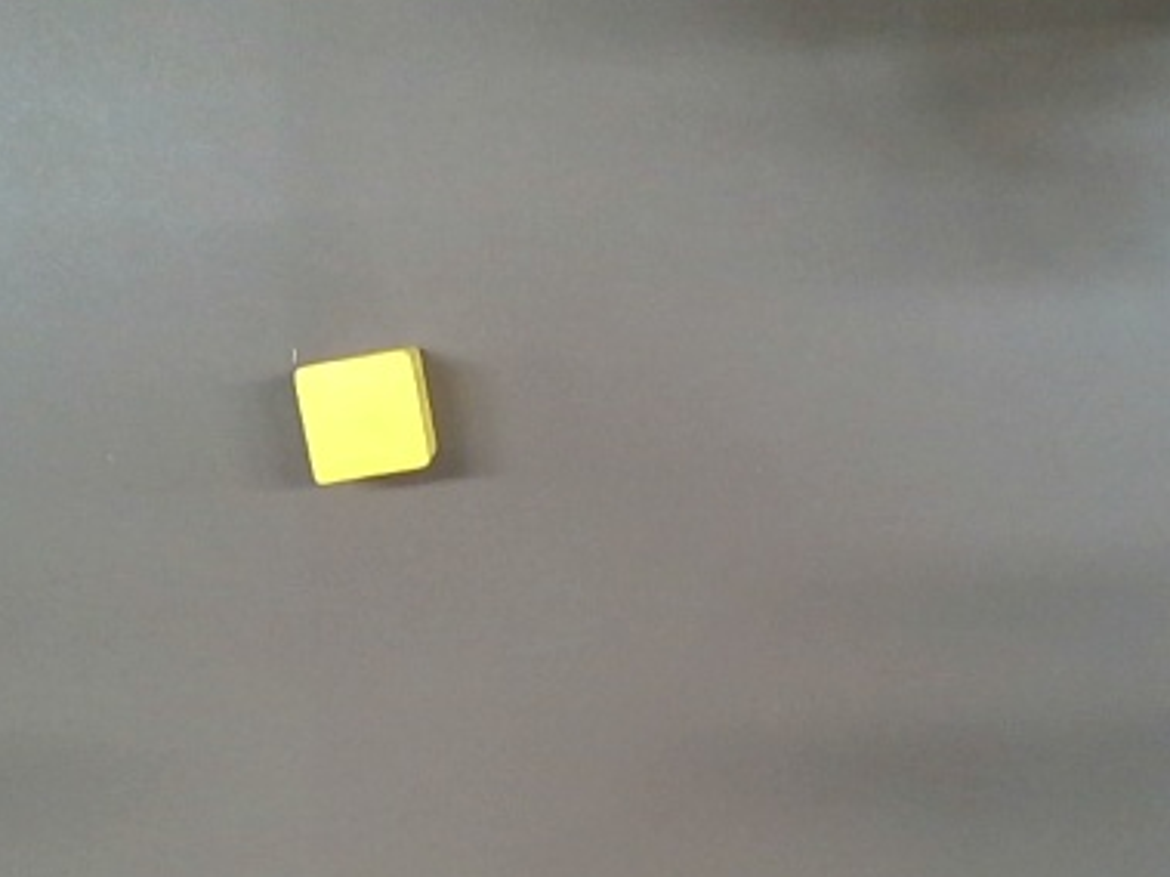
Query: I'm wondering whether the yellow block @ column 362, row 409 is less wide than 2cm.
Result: No
